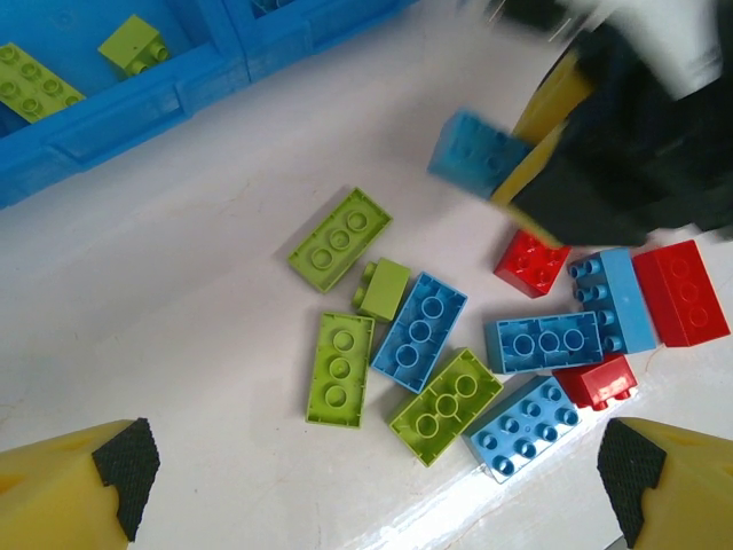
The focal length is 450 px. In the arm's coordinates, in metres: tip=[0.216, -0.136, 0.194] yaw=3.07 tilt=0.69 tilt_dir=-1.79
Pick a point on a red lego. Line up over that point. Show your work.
Red lego: pixel (688, 317)
Spot straight below the gripper: (338, 402)
Gap right in the picture ≈ 0.219 m
Gap up in the picture ≈ 0.049 m
Picture right, in the arm's axes = (cos(yaw), sin(yaw)) = (cos(3.07), sin(3.07)) = (-0.997, 0.072)
Picture up, in the arm's axes = (-sin(yaw), cos(yaw)) = (-0.072, -0.997)
Move = gap right · picture right + gap up · picture up = 0.219 · (-0.997, 0.072) + 0.049 · (-0.072, -0.997) = (-0.222, -0.033) m
Target = tip + move = (0.216, -0.136) + (-0.222, -0.033) = (-0.006, -0.169) m
Length of the move = √((-0.222)² + (-0.033)²) = 0.224 m
Lined up before moving (within 0.02 m)? 0.224 ≥ 0.02, so no
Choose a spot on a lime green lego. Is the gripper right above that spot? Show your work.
Lime green lego: pixel (324, 257)
Spot straight below the gripper: (338, 402)
Gap right in the picture ≈ -0.009 m
Gap up in the picture ≈ 0.086 m
Picture right, in the arm's axes = (cos(yaw), sin(yaw)) = (cos(3.07), sin(3.07)) = (-0.997, 0.072)
Picture up, in the arm's axes = (-sin(yaw), cos(yaw)) = (-0.072, -0.997)
Move = gap right · picture right + gap up · picture up = -0.009 · (-0.997, 0.072) + 0.086 · (-0.072, -0.997) = (0.003, -0.086) m
Target = tip + move = (0.216, -0.136) + (0.003, -0.086) = (0.219, -0.222) m
Length of the move = √(0.003² + (-0.086)²) = 0.086 m
Lined up (within 0.02 m)? 0.086 ≥ 0.02, so no
